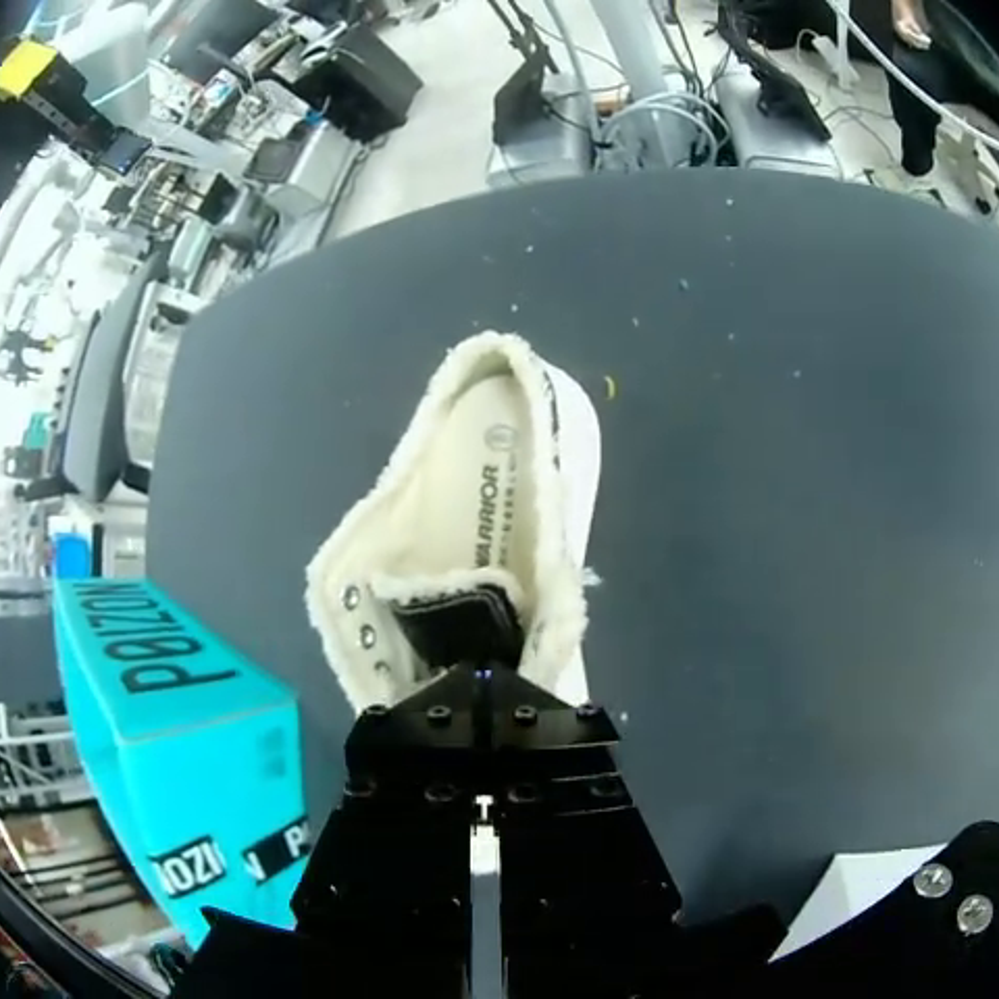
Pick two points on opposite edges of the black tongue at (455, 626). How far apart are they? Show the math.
Real size ≈ 3.9 cm
Endpoints: (400, 626), (521, 626)
Apparent size = 521 - 400 = 121 px
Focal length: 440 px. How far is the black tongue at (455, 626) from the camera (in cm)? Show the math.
Depth = focal length × real size / apparent size = 440 × 3.9 / 121 = 14.2 cm
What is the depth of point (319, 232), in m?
1.46
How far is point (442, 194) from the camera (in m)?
1.23
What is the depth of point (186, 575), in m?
0.41
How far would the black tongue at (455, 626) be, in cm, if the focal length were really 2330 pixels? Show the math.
Depth = focal length × real size / apparent size = 2330 × 3.9 / 121 = 75.1 cm
